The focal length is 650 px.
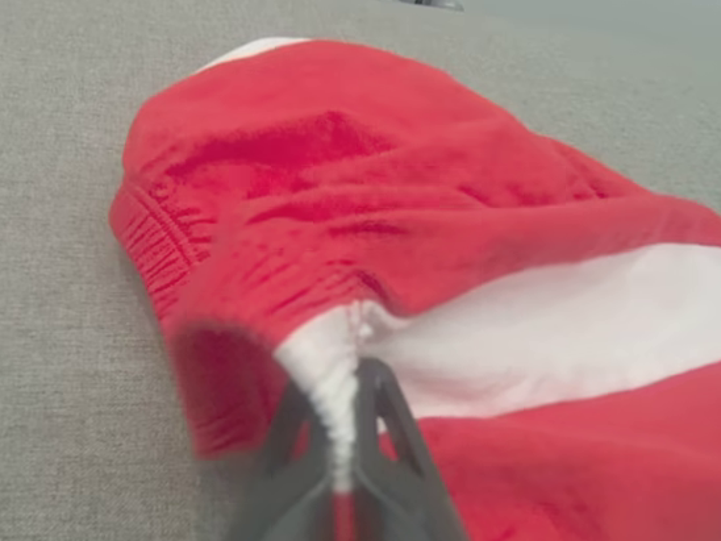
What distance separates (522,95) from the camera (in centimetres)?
33.4

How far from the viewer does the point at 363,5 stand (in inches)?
14.91

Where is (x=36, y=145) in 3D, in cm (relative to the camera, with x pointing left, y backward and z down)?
(11.4, -22.9, -4.4)

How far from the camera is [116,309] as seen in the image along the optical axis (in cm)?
18.8

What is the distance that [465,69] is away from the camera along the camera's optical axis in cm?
34.1

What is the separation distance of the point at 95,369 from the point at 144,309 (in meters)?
0.02

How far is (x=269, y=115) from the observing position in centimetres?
19.9

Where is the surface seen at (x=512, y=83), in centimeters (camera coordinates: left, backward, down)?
(-7.8, -34.1, -9.5)

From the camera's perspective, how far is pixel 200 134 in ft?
0.61

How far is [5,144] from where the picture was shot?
0.744 feet

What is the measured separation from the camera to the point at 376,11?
377 mm

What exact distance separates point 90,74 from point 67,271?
0.11m

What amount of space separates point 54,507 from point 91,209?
0.10 meters

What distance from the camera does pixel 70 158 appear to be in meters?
0.23

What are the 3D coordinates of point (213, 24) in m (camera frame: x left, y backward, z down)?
(0.071, -0.324, -0.119)
